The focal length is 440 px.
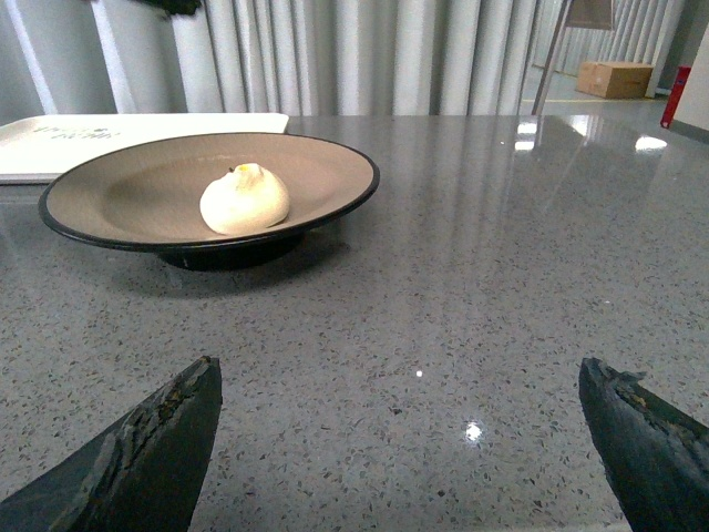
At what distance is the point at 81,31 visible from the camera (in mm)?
667

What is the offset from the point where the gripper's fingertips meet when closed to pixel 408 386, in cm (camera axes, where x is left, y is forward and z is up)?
(-1.7, 10.1, -3.0)

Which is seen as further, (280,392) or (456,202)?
(456,202)

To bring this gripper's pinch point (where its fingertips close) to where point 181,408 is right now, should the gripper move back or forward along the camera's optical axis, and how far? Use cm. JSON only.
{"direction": "back", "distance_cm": 1.9}

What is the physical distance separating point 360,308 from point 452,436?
0.317 feet

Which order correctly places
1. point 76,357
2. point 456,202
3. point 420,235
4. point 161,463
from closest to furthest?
point 161,463 < point 76,357 < point 420,235 < point 456,202

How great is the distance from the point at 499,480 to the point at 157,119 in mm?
686

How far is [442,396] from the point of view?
19.6 cm

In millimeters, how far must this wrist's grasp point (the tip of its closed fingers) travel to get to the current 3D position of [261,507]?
88

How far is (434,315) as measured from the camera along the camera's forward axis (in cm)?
25.0

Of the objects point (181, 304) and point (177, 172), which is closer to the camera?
point (181, 304)

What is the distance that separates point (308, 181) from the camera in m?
0.363

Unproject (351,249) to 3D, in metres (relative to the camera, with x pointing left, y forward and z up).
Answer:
(0.002, 0.318, 0.015)

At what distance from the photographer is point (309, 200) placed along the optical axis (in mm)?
340

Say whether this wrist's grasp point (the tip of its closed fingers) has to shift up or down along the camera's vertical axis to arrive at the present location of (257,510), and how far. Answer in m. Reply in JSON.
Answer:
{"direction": "down", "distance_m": 0.060}

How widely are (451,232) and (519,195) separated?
0.374ft

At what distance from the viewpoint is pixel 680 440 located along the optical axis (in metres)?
0.071

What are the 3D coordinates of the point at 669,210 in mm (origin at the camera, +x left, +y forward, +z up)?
(-278, 386, 54)

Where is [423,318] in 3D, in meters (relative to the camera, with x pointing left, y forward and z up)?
(-0.039, 0.247, -0.026)

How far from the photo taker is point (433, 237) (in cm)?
33.8

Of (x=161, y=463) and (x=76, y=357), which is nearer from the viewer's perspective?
(x=161, y=463)

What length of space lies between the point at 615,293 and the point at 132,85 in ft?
2.359

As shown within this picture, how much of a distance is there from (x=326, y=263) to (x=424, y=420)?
144mm

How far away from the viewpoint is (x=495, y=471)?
0.537 feet

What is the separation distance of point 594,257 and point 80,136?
2.050 feet

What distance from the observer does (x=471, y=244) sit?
1.079 ft

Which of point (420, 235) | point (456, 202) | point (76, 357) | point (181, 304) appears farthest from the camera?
point (456, 202)
